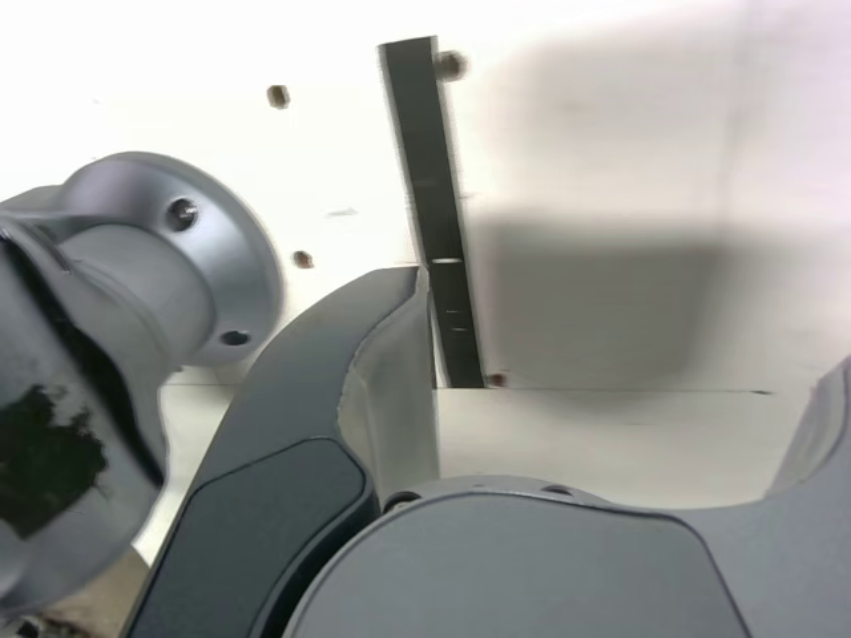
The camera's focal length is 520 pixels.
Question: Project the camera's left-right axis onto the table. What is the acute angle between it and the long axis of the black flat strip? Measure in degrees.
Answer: 79

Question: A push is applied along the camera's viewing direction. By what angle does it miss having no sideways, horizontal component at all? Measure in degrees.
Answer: 36

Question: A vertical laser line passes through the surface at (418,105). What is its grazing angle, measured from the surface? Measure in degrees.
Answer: 90

